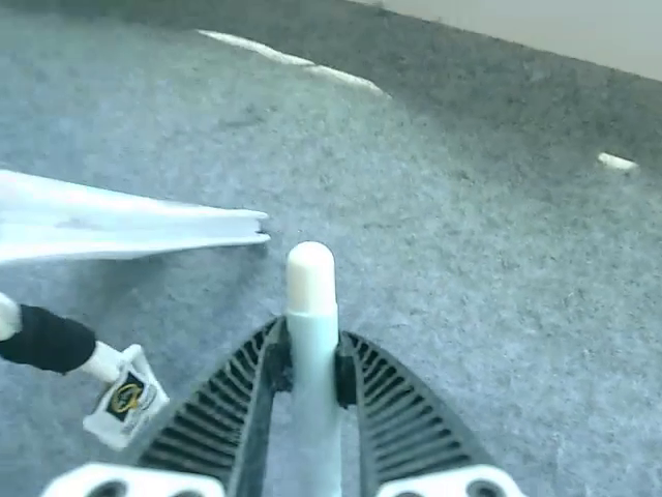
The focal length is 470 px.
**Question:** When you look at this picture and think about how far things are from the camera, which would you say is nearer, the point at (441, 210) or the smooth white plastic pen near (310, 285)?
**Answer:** the smooth white plastic pen near (310, 285)

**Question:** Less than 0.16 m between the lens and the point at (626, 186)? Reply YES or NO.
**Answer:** NO.

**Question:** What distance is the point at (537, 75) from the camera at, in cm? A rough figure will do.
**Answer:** It's about 38 cm away.

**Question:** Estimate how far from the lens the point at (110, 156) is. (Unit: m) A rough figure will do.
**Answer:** About 0.36 m from the camera.

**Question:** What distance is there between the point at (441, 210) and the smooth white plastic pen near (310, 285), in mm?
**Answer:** Somewhere around 219 mm.

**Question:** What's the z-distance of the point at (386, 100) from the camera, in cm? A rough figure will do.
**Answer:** Looks like 38 cm.

